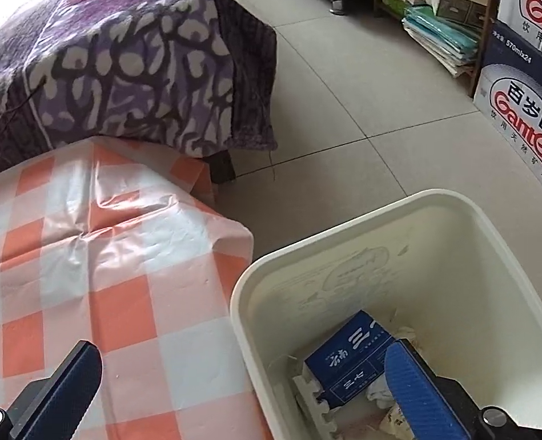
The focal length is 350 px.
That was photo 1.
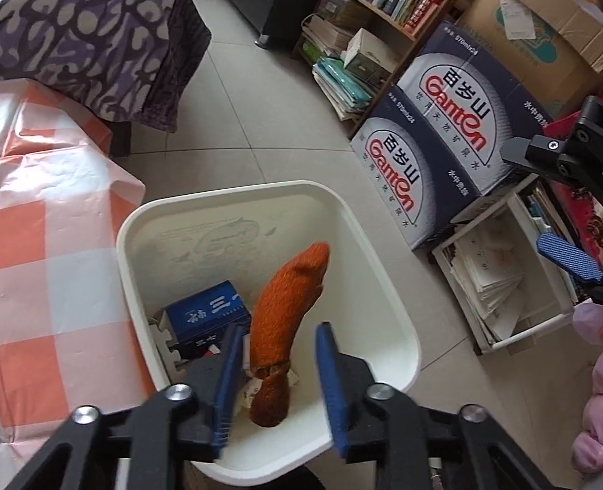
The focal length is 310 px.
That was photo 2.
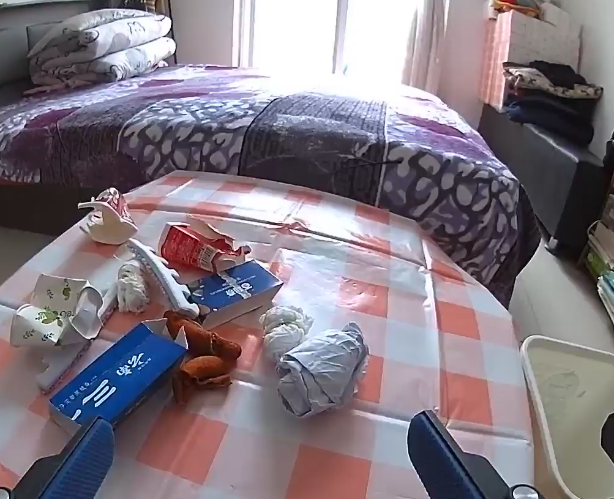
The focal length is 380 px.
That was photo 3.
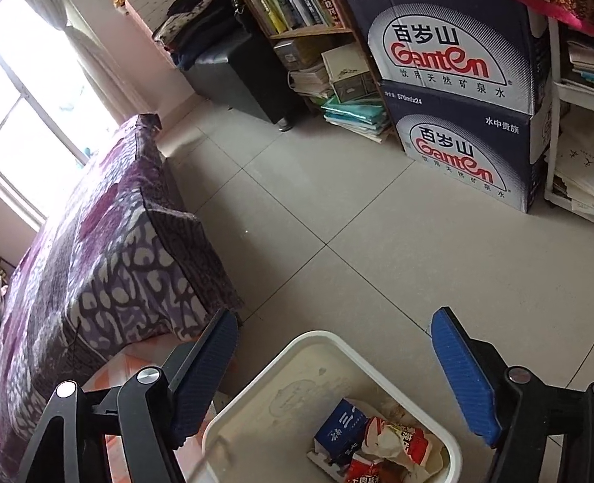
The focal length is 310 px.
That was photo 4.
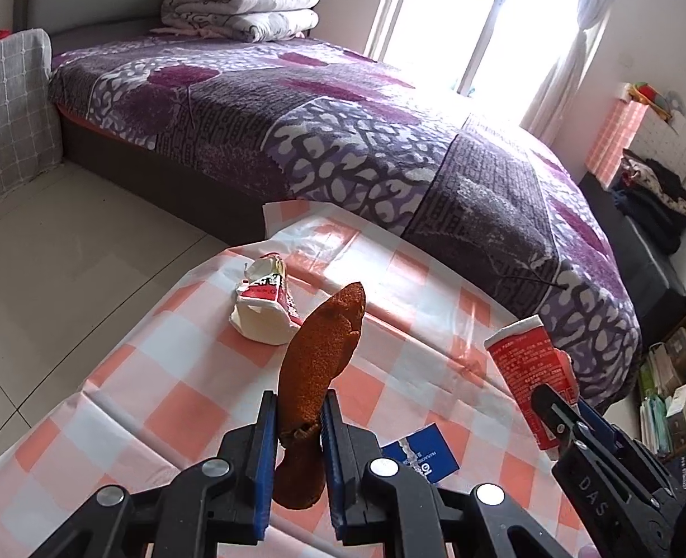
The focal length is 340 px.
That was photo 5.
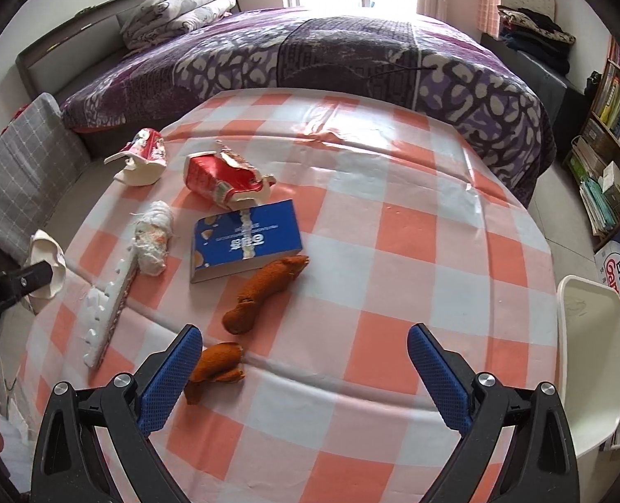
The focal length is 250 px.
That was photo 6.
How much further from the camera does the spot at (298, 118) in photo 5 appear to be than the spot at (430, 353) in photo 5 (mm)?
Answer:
198 mm
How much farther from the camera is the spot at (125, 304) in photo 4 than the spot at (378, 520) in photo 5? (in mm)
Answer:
454 mm
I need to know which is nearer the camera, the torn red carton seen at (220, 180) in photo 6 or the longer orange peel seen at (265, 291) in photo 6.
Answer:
The longer orange peel
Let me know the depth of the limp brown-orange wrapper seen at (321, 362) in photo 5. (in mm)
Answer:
111 mm
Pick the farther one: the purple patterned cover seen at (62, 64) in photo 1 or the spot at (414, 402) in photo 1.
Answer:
The purple patterned cover seen at (62, 64) in photo 1
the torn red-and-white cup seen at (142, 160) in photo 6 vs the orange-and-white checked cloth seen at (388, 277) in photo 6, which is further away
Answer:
The torn red-and-white cup
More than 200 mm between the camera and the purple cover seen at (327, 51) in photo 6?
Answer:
Yes
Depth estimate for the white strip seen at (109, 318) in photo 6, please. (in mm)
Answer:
182 mm
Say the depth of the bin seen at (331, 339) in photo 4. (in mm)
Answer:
309 mm
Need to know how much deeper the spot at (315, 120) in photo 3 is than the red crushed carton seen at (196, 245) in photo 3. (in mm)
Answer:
339 mm
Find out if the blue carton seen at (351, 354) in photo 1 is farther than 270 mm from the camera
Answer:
Yes
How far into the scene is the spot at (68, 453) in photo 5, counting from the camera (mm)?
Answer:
190 mm
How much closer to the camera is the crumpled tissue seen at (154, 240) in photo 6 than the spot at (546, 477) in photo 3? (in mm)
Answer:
36 mm
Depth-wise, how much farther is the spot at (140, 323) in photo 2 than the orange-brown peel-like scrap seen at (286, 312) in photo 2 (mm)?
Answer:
67 mm
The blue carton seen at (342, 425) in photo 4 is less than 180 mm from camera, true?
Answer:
No
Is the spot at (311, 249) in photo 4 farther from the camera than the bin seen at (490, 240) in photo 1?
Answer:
Yes
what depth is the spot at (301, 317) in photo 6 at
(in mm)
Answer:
188 mm
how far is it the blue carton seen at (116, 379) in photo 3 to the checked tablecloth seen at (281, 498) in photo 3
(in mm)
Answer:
149 mm
